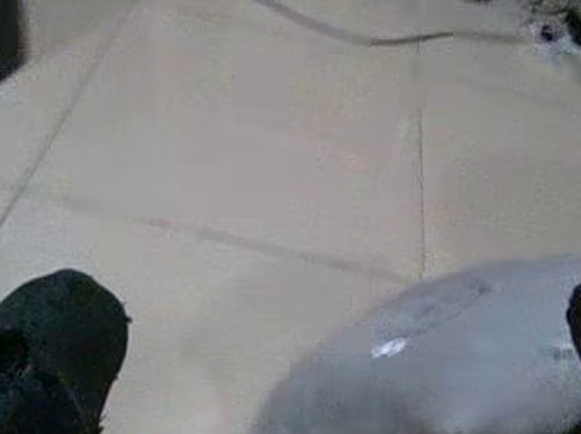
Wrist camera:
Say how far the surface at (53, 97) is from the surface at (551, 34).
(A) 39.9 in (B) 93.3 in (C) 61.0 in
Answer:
(A) 39.9 in
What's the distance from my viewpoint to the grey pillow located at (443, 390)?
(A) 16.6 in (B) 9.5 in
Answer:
(A) 16.6 in
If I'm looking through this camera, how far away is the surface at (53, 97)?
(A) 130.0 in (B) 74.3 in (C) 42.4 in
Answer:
(C) 42.4 in
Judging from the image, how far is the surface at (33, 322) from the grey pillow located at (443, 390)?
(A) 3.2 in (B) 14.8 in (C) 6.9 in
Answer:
(B) 14.8 in
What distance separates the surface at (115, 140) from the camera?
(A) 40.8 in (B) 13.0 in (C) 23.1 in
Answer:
(A) 40.8 in
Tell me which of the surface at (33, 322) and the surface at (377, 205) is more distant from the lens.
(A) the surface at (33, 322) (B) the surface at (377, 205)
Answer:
(B) the surface at (377, 205)
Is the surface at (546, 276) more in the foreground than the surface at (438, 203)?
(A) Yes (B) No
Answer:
(A) Yes
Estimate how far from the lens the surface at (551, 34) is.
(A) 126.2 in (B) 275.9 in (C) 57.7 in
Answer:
(C) 57.7 in
